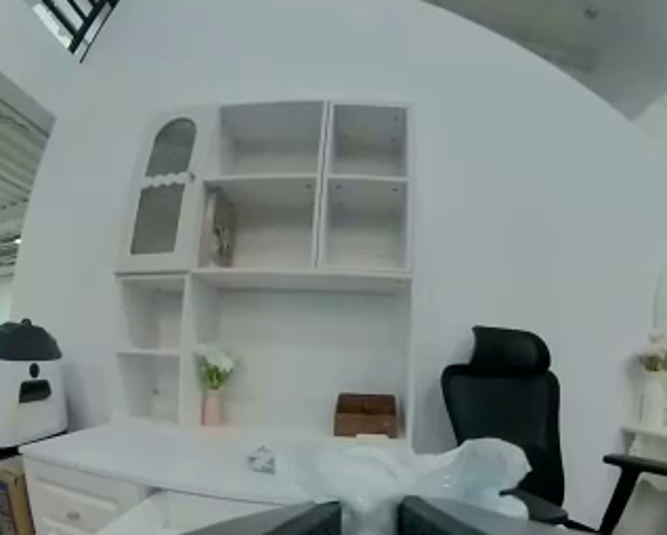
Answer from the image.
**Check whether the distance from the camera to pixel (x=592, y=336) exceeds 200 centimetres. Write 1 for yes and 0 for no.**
0

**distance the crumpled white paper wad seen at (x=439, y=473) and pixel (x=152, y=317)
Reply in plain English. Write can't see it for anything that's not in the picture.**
I get 125.5 centimetres.

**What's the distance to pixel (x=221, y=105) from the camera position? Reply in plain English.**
Looks like 112.4 centimetres.

